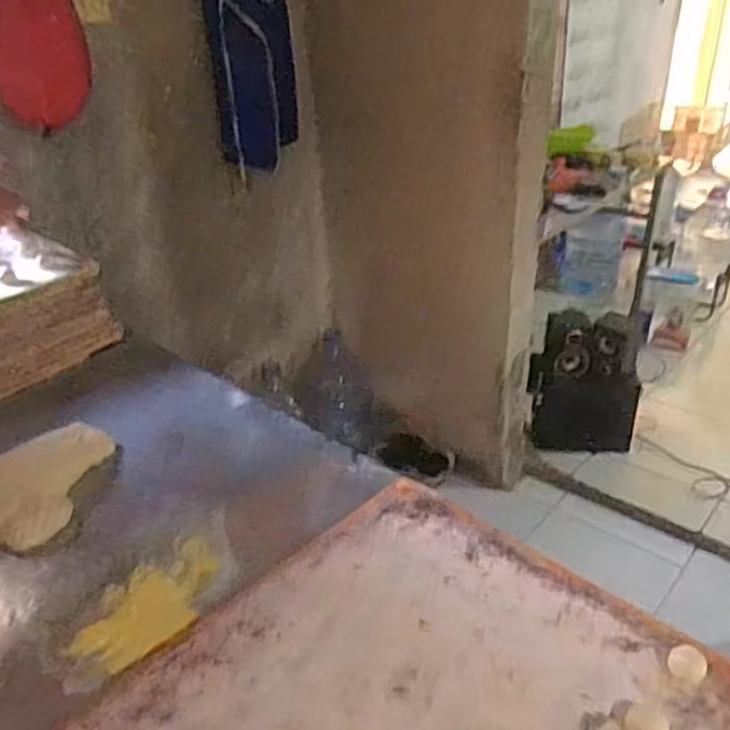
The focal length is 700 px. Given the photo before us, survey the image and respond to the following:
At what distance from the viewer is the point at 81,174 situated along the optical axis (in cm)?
174.0

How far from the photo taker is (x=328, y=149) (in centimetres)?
220.5

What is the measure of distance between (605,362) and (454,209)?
692 millimetres

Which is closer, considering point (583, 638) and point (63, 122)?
point (583, 638)

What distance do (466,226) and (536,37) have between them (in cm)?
70.2

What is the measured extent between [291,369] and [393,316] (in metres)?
0.391

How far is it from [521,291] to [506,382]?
1.019ft

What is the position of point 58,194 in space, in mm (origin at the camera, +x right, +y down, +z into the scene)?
(-734, -405, 1703)

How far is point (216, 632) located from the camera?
0.702 metres

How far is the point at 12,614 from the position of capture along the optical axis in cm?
76.5

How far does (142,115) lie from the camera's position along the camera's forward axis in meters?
1.827

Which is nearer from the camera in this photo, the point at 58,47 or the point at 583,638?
the point at 583,638

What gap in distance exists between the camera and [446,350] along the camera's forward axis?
2377 mm

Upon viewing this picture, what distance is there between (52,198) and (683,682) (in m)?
1.639

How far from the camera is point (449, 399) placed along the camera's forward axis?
2.375 meters

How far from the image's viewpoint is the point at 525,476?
2.290 m

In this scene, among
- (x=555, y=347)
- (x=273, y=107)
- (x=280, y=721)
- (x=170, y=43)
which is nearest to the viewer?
(x=280, y=721)

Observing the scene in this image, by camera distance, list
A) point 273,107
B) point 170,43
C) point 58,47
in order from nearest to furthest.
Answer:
1. point 58,47
2. point 170,43
3. point 273,107

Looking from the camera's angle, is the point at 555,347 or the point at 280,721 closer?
the point at 280,721

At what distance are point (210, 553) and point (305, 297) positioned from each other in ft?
5.208

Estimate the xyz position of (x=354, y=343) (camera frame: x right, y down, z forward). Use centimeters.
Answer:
(-3.5, -6.9, 241.6)

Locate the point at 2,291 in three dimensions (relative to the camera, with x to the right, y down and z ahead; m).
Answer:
(-0.612, -0.121, 1.192)

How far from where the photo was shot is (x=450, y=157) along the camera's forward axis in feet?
7.281
